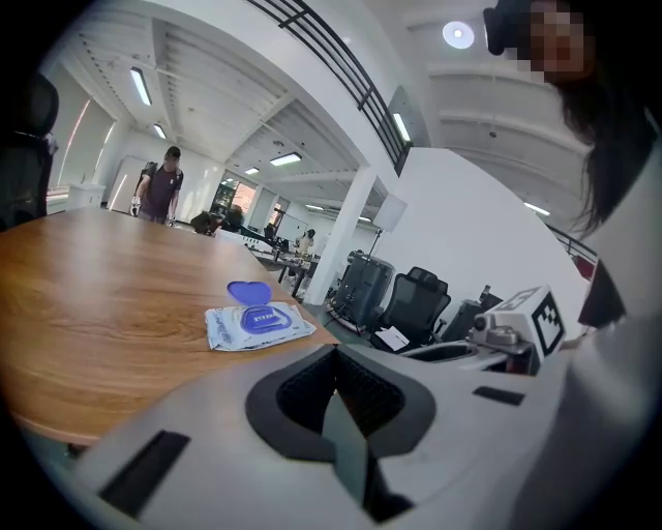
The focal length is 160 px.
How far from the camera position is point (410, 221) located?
8.824 ft

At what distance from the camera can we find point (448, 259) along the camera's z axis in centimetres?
223.5

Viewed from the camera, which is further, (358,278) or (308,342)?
(358,278)

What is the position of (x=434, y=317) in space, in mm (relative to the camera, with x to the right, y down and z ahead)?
(1358, 692, 1816)

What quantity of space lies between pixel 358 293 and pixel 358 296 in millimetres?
45

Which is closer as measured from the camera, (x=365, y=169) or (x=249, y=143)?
(x=365, y=169)

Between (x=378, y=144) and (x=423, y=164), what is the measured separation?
1284 millimetres

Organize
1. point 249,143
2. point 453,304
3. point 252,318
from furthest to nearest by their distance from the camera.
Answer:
point 249,143 > point 453,304 > point 252,318

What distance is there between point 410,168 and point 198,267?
3803mm

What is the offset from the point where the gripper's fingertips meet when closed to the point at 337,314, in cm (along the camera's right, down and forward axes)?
(5.8, 65.2, 209.0)

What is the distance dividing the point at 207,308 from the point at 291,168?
475.8 centimetres

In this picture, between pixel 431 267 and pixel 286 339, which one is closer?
pixel 286 339

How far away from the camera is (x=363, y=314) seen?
216.2cm

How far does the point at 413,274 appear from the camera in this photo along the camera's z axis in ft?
5.24

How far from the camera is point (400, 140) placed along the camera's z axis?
2818 millimetres

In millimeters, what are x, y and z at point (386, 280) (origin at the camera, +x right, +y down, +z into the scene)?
(780, 213, 2218)

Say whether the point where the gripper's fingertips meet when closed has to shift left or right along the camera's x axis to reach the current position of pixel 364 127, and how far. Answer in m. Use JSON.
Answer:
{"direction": "right", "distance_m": 0.446}

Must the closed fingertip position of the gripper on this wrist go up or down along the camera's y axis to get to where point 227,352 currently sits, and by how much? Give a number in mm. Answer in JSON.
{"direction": "down", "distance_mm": 85}

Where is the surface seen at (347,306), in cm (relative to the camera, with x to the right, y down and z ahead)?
(20.4, 61.0, 224.8)

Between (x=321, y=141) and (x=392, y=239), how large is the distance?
7.327ft

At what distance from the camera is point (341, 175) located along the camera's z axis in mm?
3229

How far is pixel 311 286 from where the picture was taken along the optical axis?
8.137 ft

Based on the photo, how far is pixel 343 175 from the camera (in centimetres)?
319.9

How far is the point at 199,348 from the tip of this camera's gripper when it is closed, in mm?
238

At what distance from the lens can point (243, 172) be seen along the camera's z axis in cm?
437.4

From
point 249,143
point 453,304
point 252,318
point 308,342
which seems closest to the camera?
point 252,318

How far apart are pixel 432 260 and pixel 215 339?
2872mm
